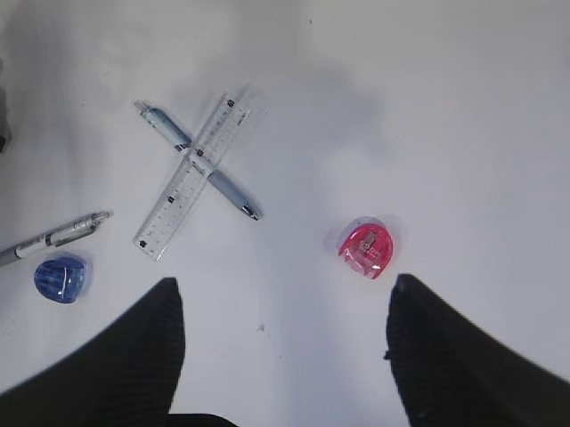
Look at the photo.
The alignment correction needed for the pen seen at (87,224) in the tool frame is 17.0 centimeters left and 11.3 centimeters down.
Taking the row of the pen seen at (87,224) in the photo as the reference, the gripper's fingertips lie below it.
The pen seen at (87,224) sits 39.4 centimeters from the camera.
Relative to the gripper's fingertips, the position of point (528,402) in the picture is lower.
